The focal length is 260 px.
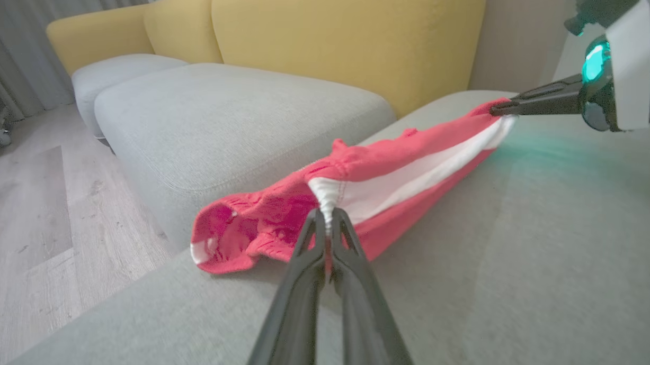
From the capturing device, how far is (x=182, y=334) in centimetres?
17.0

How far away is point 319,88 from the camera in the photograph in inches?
27.35

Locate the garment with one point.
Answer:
(389, 174)

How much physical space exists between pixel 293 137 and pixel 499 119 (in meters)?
0.33

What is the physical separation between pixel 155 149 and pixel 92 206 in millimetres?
739

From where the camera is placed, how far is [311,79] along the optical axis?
32.12 inches

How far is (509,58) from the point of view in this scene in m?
0.74

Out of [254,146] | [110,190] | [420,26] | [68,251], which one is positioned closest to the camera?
[254,146]

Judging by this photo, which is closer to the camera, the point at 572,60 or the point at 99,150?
the point at 572,60

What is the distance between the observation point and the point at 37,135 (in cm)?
173.9

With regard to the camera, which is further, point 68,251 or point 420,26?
point 68,251

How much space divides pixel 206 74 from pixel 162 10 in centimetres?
109.8

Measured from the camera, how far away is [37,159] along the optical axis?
4.593ft

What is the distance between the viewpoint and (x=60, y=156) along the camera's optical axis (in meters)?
1.39

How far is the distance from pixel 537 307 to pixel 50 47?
137.86 inches

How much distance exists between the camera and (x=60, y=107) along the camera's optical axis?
2.28m

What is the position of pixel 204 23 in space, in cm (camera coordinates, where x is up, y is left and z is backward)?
(78.3, 58.8, -129.1)

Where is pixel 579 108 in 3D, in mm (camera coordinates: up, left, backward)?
(71, -244, -240)
